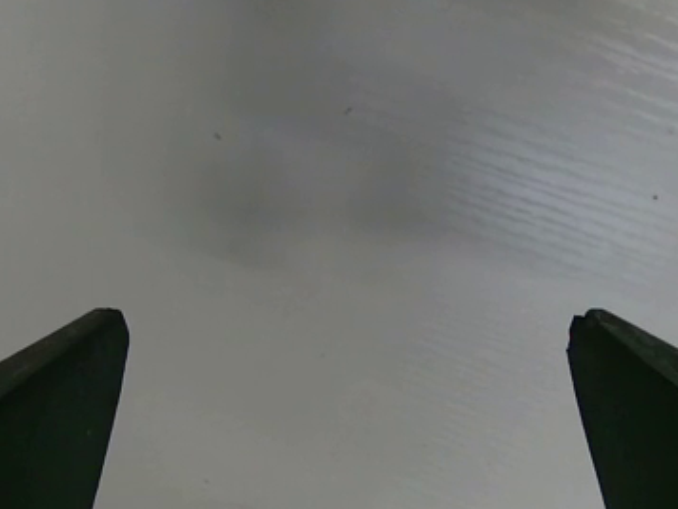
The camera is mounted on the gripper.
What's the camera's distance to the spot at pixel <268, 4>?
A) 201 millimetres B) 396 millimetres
A
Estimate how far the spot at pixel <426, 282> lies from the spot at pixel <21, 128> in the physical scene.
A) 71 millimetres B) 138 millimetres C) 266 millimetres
B
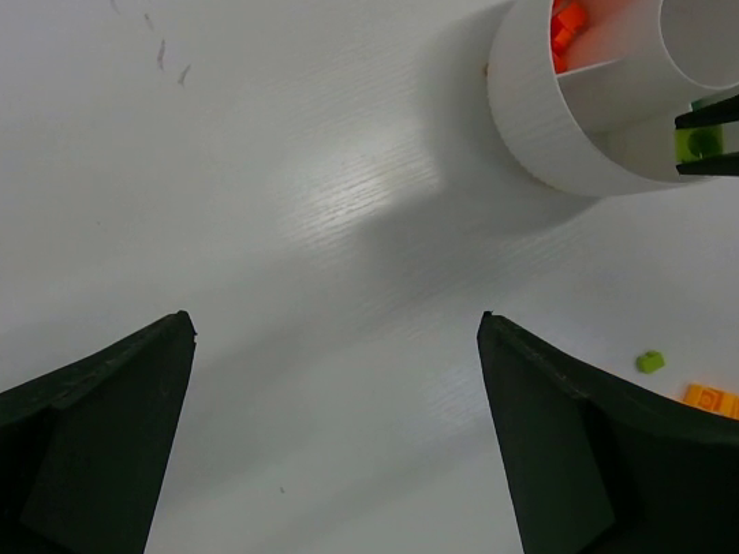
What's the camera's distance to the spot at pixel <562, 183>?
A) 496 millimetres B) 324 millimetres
B
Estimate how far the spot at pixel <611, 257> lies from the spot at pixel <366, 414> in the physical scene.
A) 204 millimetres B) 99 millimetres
A
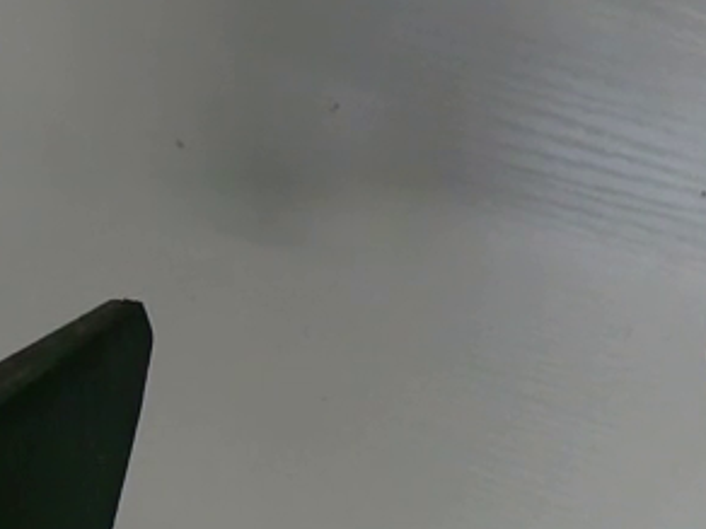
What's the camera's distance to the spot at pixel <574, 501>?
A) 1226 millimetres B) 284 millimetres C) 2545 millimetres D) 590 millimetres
B
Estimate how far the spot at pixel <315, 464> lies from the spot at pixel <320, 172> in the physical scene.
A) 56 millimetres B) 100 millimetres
B
